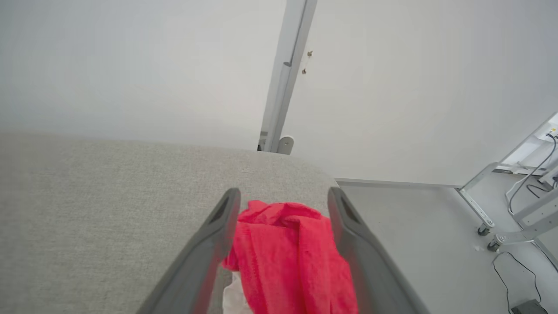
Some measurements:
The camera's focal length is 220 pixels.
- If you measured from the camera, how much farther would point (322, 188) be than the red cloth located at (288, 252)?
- About 16 cm further away.
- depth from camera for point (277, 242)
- Close to 22 cm.
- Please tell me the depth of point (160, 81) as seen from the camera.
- Point (160, 81) sits about 41 cm away.
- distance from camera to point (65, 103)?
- Approximately 39 cm.
